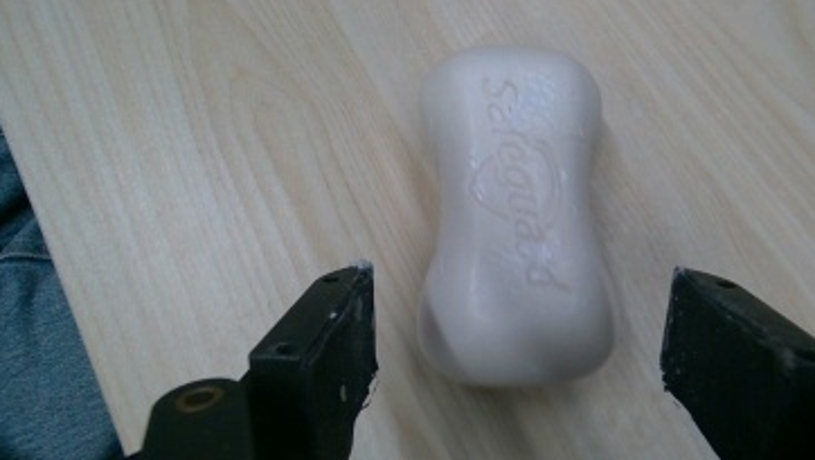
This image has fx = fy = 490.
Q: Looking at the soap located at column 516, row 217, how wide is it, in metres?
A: The soap located at column 516, row 217 is approximately 0.039 m in width.
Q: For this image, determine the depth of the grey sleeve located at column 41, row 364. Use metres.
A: In camera coordinates, the grey sleeve located at column 41, row 364 has a depth of 0.211 m.
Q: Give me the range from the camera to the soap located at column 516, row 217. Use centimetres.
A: Along the camera's viewing axis, the soap located at column 516, row 217 is 12.0 cm out.
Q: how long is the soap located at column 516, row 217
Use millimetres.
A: The longest measurement of the soap located at column 516, row 217 is around 88 mm.
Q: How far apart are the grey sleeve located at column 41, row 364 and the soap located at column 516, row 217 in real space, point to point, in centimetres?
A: Taking depth into account, the grey sleeve located at column 41, row 364 and the soap located at column 516, row 217 are 22.5 cm apart.
